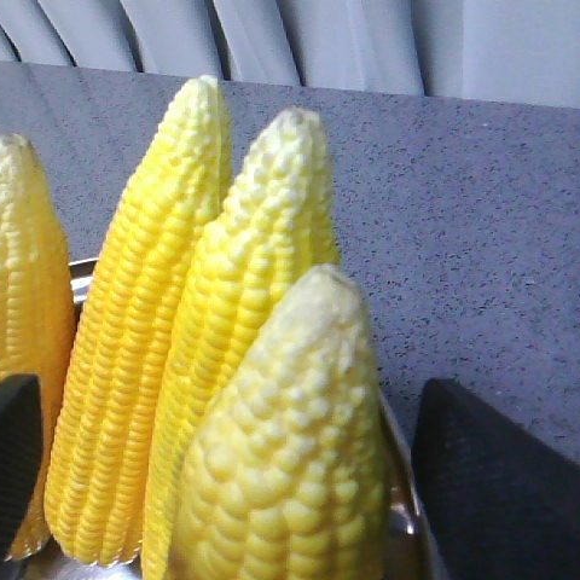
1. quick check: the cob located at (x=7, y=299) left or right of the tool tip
Left
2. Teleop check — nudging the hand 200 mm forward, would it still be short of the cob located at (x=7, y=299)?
No
